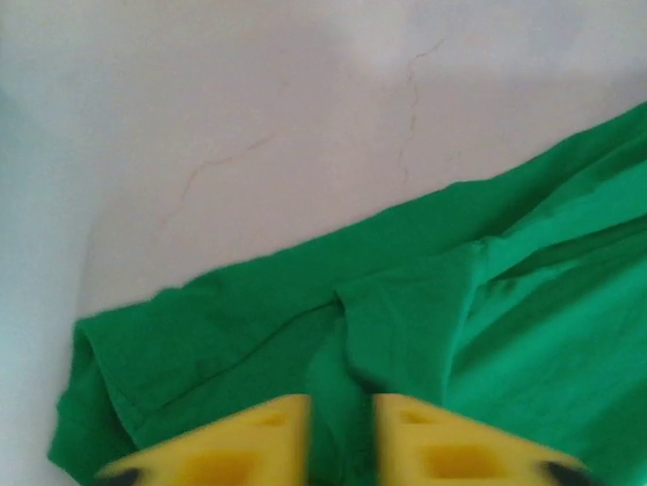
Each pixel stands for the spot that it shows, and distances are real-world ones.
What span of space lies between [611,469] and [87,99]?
427 millimetres

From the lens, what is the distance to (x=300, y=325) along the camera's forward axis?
25.6cm

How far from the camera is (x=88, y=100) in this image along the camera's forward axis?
1.160ft

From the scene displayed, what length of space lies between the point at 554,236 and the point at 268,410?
29.0 cm

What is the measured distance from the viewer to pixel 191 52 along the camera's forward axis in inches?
15.83

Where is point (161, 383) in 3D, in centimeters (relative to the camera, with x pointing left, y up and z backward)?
(8.0, -6.9, -22.5)

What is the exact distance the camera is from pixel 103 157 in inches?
12.76

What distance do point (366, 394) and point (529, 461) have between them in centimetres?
17.7

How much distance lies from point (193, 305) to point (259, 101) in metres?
0.196

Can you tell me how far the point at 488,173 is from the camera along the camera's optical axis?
1.197ft

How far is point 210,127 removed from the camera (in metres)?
0.354

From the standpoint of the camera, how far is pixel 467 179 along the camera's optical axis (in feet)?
1.172

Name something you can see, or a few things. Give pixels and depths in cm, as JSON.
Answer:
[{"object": "t-shirt", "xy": [543, 319], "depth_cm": 28.4}]

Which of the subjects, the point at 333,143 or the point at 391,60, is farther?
the point at 391,60

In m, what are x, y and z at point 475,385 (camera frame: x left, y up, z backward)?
(-0.088, -0.082, -0.258)

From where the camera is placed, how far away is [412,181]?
0.349 meters

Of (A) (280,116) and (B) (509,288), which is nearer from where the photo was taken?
(B) (509,288)

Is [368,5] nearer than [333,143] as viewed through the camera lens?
No
